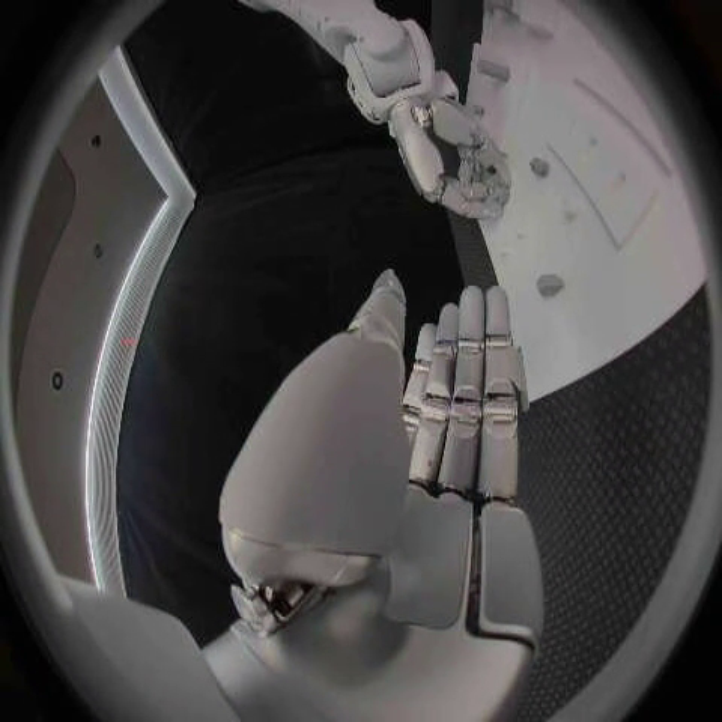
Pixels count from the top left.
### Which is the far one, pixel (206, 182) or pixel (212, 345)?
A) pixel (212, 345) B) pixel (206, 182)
B)

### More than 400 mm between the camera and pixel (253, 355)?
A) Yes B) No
A)

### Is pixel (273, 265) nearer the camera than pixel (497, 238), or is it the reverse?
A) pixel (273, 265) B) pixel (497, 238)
B)

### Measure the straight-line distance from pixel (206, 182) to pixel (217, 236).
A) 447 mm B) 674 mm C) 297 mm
B)

